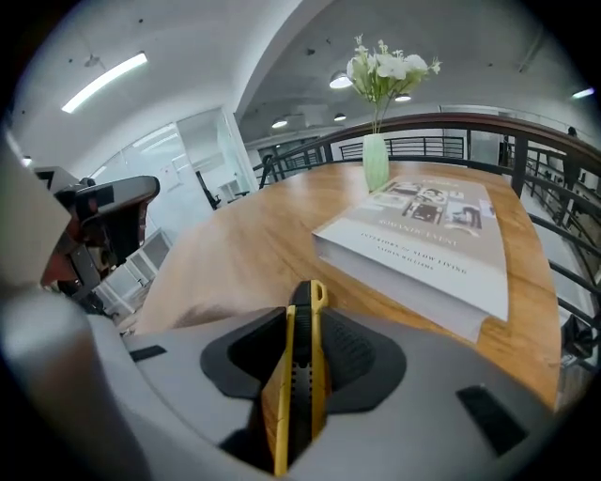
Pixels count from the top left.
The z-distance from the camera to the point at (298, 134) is 5.81m.
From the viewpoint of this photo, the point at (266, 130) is 4.77m away.
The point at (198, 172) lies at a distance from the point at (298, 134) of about 4.63m.
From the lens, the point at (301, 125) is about 5.07m away.
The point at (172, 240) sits 2.31m from the camera.
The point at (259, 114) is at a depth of 4.00m.
